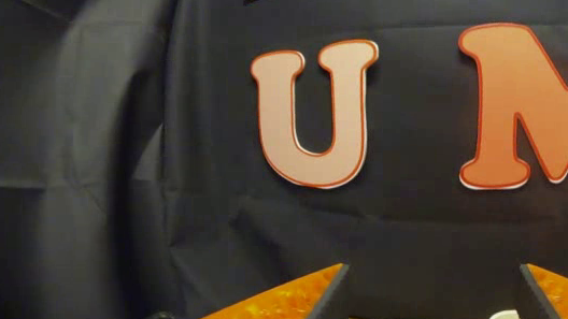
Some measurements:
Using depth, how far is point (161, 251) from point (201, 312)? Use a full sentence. Point (161, 251) and point (201, 312) sit about 6.9 inches from each other.
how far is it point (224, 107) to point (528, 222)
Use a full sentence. In the real scene, point (224, 107) and point (528, 222) are separated by 28.5 inches, point to point.
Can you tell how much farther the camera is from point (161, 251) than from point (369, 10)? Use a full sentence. The extra depth of point (161, 251) over point (369, 10) is 7.1 inches.
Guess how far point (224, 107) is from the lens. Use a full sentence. The distance from the camera to point (224, 107) is 33.0 inches.
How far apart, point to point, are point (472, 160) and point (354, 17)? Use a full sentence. The real-world distance between point (472, 160) and point (354, 17) is approximately 15.0 inches.
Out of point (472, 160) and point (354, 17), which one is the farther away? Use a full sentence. Of point (472, 160) and point (354, 17), the more distant from the viewpoint is point (354, 17).
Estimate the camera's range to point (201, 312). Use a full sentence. Point (201, 312) sits 29.3 inches from the camera.
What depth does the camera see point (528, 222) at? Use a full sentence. Point (528, 222) appears at a camera distance of 19.3 inches.
